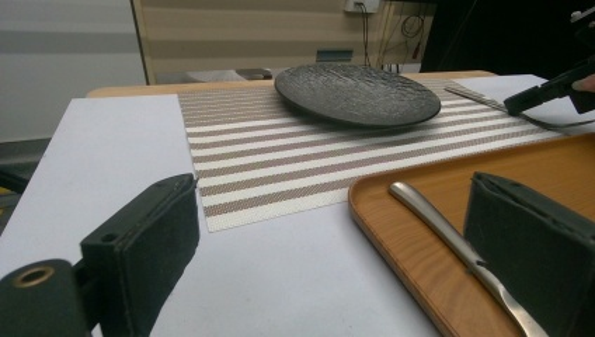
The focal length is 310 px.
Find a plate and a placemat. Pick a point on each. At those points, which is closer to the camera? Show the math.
Plate: pixel (358, 94), depth ≈ 40.9 cm
Placemat: pixel (281, 159), depth ≈ 27.5 cm
Comparison: 27.5 < 40.9
Closer: placemat
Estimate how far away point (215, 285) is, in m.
0.166
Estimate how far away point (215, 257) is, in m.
0.181
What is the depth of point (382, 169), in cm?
27.6
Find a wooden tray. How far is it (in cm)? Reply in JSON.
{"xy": [550, 164], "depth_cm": 30.6}
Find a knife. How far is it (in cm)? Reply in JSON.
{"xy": [403, 193], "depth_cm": 23.6}
